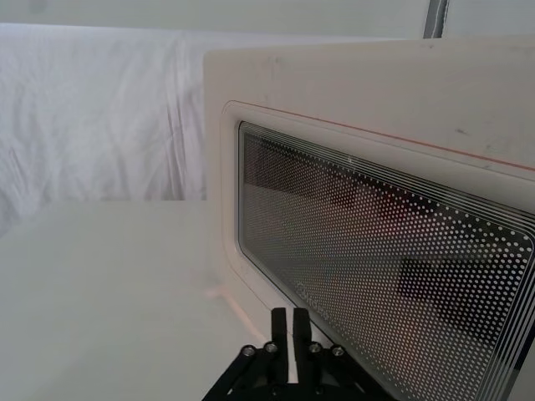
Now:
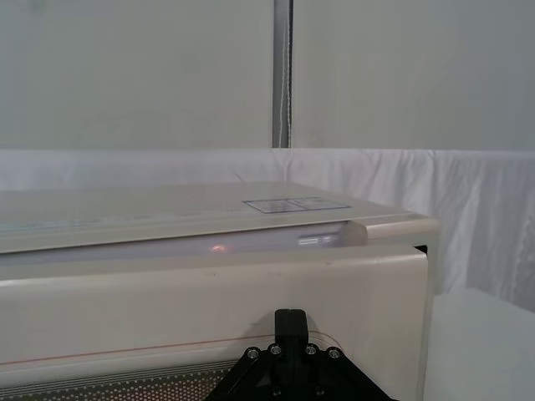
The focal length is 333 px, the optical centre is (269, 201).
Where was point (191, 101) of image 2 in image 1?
out of view
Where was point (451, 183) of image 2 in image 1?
out of view
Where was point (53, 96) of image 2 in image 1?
out of view
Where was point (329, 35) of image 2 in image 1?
out of view
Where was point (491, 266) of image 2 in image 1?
out of view
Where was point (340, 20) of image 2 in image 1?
out of view
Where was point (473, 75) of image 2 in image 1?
out of view
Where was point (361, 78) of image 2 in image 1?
out of view
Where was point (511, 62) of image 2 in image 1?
out of view
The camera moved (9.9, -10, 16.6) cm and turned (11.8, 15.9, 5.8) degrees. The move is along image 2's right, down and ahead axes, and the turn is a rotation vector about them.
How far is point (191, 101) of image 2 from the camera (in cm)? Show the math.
Match in image 1: out of view, so can't triangulate
Depth ≈ 73.6 cm
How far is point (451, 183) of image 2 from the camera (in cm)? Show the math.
Match in image 1: out of view, so can't triangulate
Depth ≈ 76.2 cm
